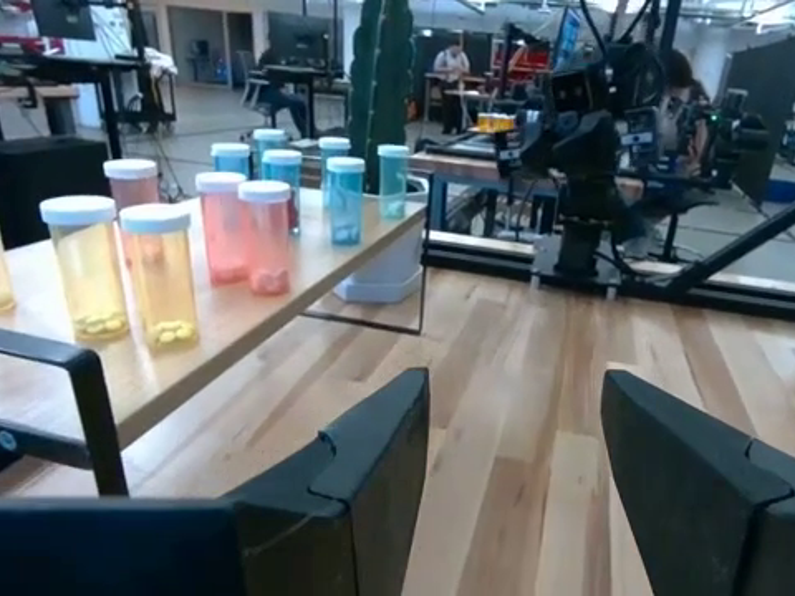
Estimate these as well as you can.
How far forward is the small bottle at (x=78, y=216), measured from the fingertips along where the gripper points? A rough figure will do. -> 12 cm.
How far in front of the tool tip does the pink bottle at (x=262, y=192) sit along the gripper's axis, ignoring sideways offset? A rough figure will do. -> 19 cm.
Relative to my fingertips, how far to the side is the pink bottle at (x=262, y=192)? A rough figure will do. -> 12 cm left.
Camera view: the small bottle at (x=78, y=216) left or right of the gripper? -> Left.
